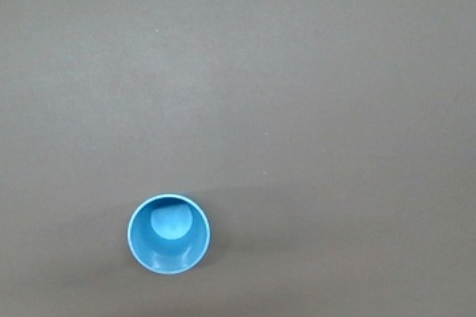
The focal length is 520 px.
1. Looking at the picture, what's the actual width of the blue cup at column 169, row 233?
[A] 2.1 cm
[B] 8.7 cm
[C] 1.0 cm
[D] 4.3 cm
B
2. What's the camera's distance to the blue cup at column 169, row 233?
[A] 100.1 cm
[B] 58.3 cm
B
